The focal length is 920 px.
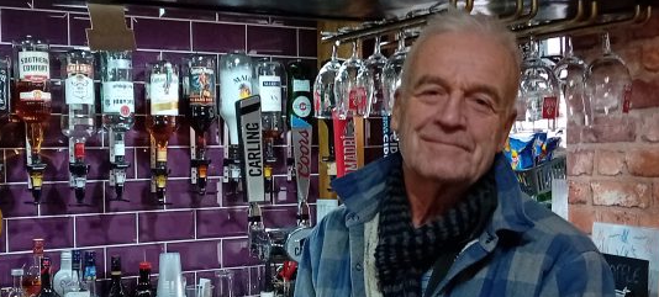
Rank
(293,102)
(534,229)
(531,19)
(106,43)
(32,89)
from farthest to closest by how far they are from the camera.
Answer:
1. (293,102)
2. (32,89)
3. (531,19)
4. (106,43)
5. (534,229)

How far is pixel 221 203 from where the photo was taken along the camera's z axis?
14.2 feet

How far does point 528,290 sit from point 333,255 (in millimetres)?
358

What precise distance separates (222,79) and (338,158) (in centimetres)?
65

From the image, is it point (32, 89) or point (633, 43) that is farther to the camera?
point (32, 89)

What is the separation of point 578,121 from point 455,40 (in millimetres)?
1365

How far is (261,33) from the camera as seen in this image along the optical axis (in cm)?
446

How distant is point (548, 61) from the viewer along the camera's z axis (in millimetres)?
2555

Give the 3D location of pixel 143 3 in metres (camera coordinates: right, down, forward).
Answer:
(-0.45, -0.35, 2.22)

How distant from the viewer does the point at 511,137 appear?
3164 millimetres

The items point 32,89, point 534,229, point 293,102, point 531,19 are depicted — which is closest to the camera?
point 534,229

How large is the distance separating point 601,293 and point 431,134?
14.4 inches

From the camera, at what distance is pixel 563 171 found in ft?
9.50

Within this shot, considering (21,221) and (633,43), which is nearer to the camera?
(633,43)

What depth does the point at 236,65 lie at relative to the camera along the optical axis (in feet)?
13.8

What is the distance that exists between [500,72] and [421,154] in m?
0.19

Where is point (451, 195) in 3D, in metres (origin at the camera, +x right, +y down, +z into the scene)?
(0.21, 0.08, 1.59)

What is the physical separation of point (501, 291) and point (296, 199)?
10.5 feet

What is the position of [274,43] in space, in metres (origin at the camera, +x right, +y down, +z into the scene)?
(-0.27, -0.51, 4.49)

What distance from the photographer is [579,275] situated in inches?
56.0

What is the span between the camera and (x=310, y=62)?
460 cm

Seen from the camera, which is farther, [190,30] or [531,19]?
[190,30]

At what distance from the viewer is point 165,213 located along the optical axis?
13.7 ft
